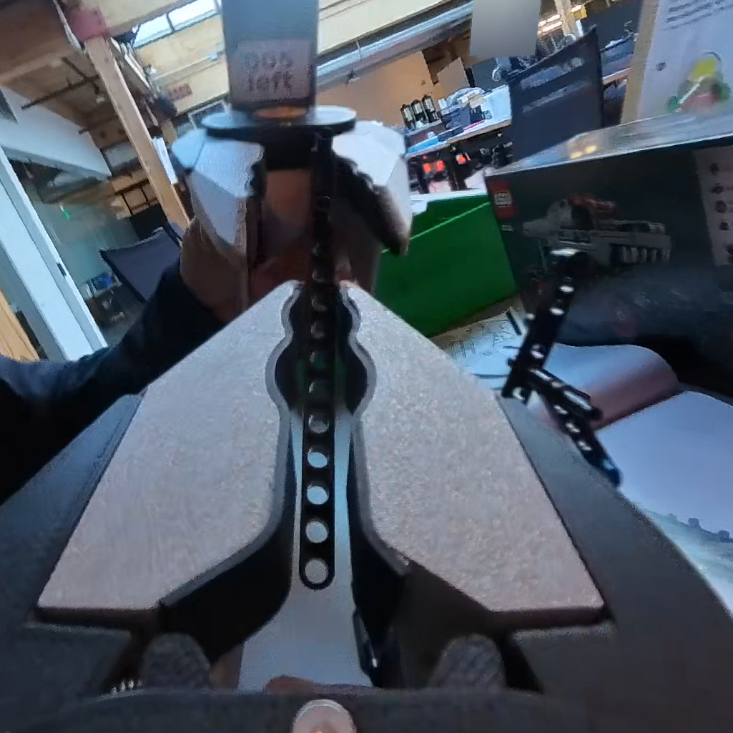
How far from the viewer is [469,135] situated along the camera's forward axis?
13.393ft

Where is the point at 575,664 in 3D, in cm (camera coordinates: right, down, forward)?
(2.1, 3.0, 6.3)

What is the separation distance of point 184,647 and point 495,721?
0.101ft

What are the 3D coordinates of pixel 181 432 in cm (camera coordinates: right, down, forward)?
(-2.9, 1.0, 8.7)

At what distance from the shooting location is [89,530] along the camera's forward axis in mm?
71

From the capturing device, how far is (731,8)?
415mm

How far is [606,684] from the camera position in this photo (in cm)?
6.1

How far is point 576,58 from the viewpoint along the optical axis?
1648 millimetres

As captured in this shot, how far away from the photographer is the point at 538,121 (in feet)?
6.204

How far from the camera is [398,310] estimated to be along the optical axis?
0.579 metres

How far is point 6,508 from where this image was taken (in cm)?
7.3

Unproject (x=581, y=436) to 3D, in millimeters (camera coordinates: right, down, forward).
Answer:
(68, 22, 195)

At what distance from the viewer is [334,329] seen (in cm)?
13.9
